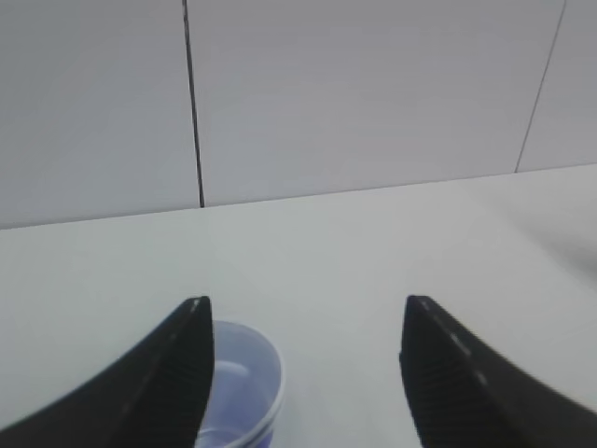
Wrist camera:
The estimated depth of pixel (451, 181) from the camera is 0.537 m.
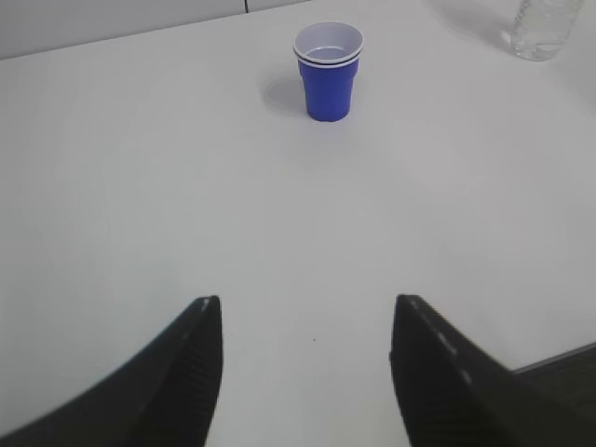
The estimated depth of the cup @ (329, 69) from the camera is 0.455 m.
